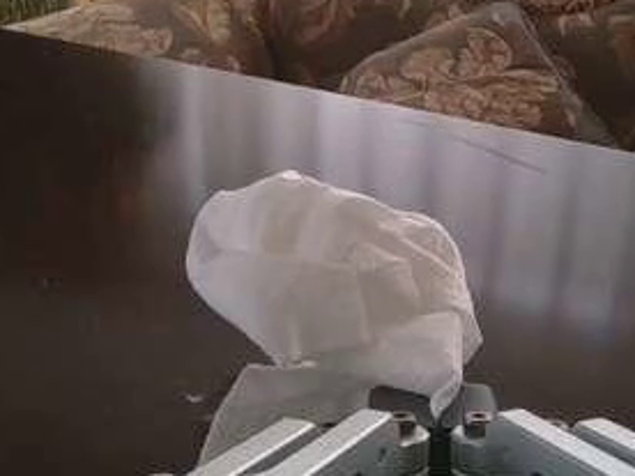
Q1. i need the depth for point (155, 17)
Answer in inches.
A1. 55.4 in, roughly.

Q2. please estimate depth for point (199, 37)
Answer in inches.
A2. Roughly 55.7 in.

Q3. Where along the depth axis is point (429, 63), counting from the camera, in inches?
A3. Approximately 51.8 in.

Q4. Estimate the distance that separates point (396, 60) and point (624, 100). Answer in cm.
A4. Around 35.0 cm.

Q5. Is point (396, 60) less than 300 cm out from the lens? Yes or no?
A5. Yes.

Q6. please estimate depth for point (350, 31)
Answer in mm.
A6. Around 1446 mm.

